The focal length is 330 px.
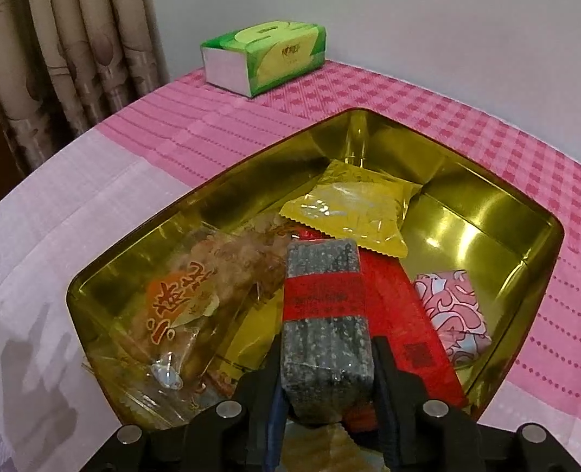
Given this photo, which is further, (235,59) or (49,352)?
(235,59)

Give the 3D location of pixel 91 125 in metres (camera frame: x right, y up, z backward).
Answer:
(-0.500, 0.281, -0.698)

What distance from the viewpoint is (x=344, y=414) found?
0.326 feet

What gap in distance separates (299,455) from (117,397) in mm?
75

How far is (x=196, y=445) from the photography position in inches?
2.44

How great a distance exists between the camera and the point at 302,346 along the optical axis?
93mm

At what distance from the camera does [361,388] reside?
0.09 meters

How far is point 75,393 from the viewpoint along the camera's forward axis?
0.508 ft

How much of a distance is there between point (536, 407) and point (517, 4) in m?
0.37

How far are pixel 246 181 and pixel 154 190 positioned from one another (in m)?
0.10

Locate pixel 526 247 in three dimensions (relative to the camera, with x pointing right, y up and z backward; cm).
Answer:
(15.7, -0.5, -18.4)

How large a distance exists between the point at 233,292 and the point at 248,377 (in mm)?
53

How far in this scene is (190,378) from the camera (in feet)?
0.39

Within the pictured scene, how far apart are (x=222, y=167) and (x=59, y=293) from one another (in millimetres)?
168

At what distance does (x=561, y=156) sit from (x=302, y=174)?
30.2 centimetres

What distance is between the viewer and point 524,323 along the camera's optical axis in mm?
123

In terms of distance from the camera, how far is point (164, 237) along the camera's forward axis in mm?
183

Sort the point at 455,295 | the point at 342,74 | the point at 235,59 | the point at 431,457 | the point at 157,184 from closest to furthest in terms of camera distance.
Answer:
the point at 431,457
the point at 455,295
the point at 157,184
the point at 235,59
the point at 342,74

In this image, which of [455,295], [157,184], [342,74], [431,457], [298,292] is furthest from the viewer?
[342,74]

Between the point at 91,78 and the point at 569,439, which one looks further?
the point at 91,78

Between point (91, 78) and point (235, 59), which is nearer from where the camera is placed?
point (235, 59)

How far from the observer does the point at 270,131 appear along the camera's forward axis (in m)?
0.31

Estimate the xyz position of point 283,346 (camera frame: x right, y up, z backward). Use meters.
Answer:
(-0.002, -0.032, -0.095)
